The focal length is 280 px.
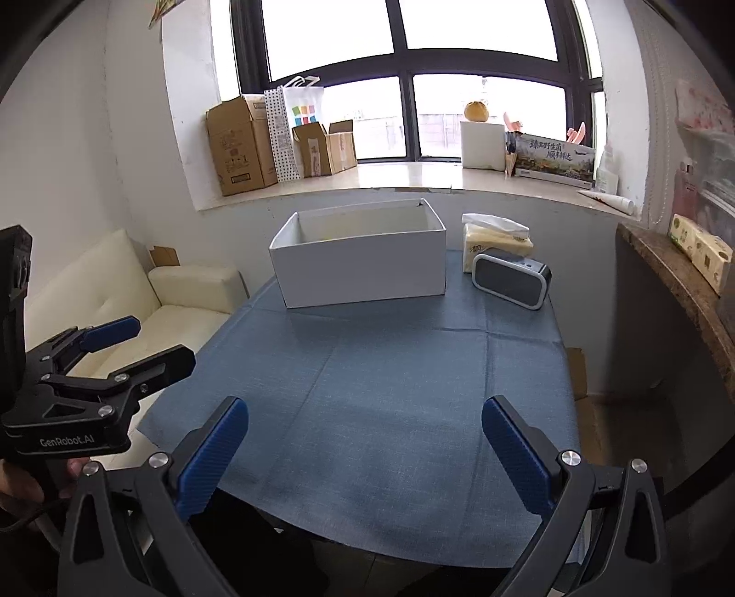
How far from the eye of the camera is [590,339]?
68.4 cm

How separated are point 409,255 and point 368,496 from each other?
1.121ft

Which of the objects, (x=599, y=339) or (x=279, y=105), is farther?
(x=279, y=105)

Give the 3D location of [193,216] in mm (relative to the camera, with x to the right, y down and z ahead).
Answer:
(-663, -397, 915)

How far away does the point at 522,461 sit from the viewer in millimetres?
73

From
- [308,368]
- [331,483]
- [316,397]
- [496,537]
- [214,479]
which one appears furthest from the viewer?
[308,368]

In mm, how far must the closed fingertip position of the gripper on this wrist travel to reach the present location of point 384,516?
171

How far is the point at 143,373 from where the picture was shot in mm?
108

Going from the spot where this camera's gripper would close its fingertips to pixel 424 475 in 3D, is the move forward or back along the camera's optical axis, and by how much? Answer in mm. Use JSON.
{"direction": "forward", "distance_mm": 113}

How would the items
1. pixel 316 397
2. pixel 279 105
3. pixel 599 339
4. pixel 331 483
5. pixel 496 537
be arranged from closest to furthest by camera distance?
pixel 496 537
pixel 331 483
pixel 316 397
pixel 599 339
pixel 279 105

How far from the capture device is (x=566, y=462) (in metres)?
0.06

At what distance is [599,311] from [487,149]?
64.9 cm

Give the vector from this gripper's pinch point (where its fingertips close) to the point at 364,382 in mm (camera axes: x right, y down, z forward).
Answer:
(2, 45, 220)

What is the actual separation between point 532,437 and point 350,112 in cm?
135.7

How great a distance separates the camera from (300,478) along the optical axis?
25.3 centimetres

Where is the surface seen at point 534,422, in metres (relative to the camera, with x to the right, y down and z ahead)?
(0.195, 0.119, 0.262)

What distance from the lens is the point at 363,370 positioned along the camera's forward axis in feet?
1.20

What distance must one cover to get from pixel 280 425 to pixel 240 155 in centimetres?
99.6

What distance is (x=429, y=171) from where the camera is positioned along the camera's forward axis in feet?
2.72

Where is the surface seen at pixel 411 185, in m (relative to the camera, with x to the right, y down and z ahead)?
(0.125, -0.337, 0.656)

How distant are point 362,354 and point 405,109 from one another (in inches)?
42.48

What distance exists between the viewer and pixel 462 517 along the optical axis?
200 millimetres

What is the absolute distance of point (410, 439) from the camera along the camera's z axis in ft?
0.91

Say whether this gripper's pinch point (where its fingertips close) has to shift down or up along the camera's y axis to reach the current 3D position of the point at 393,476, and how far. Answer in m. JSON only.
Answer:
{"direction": "down", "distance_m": 0.120}

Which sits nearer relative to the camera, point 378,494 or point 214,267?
point 378,494

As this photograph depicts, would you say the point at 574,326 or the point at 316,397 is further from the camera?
the point at 574,326

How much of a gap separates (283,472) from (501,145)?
3.491ft
